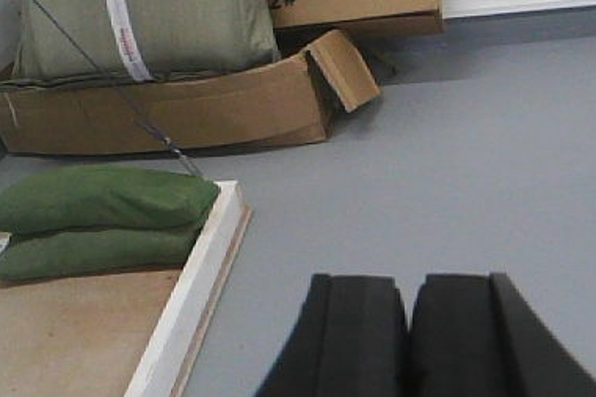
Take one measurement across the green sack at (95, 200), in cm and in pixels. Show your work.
Actual size ≈ 13.6 cm
Edge pixels: (94, 164), (97, 226)
Size in pixels = sqrt((97 - 94)^2 + (226 - 164)^2) = 62 px
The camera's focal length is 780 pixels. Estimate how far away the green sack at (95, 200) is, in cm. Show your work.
Distance = focal length * actual size / size in pixels = 780 * 13.6 / 62 = 171.1 cm
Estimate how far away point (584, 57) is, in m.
2.338
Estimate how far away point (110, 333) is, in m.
1.469
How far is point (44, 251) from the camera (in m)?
1.608
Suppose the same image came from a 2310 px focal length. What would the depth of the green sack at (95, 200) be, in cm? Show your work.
Distance = focal length * actual size / size in pixels = 2310 * 13.6 / 62 = 506.7 cm
